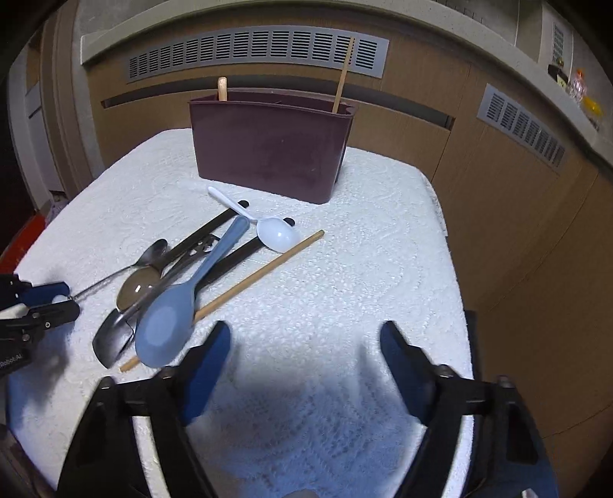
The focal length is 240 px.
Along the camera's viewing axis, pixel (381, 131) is thirty-seven centimetres out.
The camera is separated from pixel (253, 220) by twenty-two centimetres.
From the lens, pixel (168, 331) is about thirteen centimetres away.
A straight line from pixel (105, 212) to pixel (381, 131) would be forty-six centimetres long.
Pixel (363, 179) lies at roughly thirty-one centimetres from the camera.
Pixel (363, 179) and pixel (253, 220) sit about eighteen centimetres from each other.
